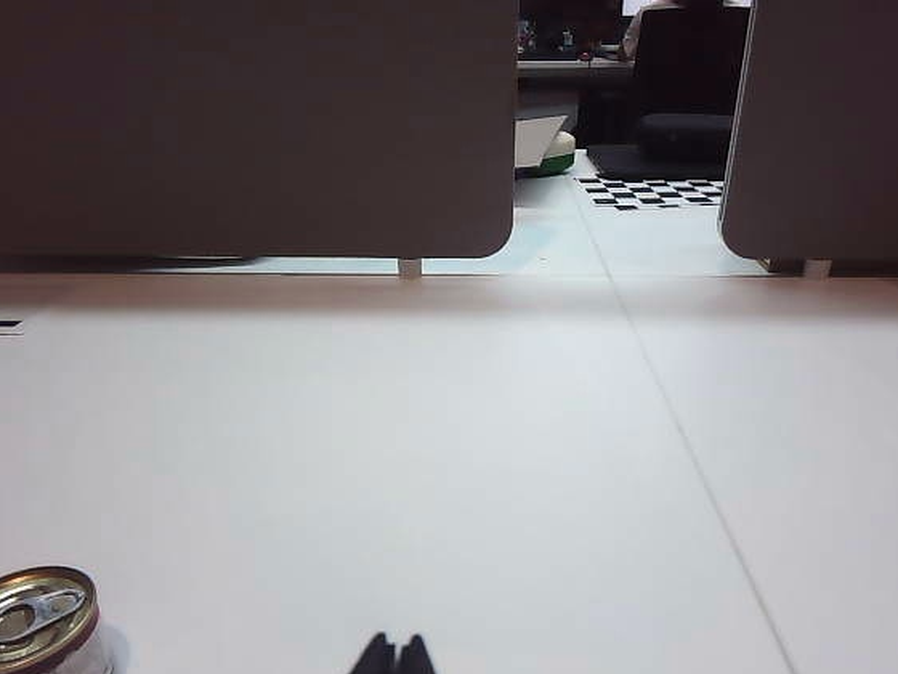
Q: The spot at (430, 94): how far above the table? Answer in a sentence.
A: Measured up from the table, the spot at (430, 94) is at 17.1 cm.
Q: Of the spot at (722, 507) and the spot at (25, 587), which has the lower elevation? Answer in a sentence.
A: Of the spot at (722, 507) and the spot at (25, 587), the spot at (722, 507) is lower.
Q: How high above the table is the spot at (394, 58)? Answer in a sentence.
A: Relative to the table, the height of the spot at (394, 58) is 20.0 cm.
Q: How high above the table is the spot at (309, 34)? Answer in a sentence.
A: The spot at (309, 34) is 21.8 cm above the table.
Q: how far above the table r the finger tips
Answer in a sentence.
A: To bring its tips level with the table, the hand must descend 16.3 cm.
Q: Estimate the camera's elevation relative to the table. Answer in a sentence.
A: The camera is 24.0 cm above the table.
